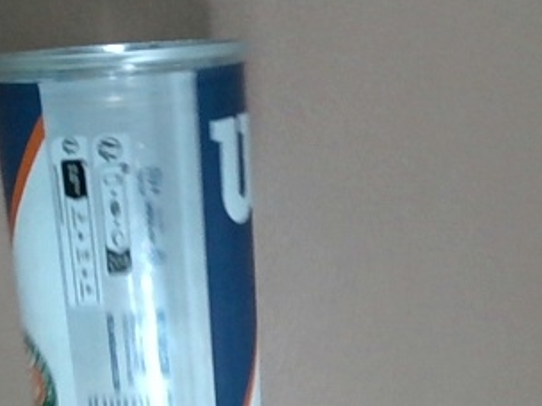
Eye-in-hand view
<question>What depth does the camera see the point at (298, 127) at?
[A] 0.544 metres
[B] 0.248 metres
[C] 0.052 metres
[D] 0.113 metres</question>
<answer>[B] 0.248 metres</answer>
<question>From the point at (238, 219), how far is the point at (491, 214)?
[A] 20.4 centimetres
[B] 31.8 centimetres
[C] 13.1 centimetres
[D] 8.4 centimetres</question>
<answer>[C] 13.1 centimetres</answer>
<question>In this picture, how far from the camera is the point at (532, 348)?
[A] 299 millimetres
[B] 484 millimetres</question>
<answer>[A] 299 millimetres</answer>
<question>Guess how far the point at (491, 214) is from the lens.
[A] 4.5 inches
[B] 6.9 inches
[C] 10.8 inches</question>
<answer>[C] 10.8 inches</answer>
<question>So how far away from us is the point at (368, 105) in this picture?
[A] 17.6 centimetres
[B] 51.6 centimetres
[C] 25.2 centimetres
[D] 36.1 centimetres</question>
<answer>[C] 25.2 centimetres</answer>
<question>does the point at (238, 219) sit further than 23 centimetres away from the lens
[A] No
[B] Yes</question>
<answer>[A] No</answer>
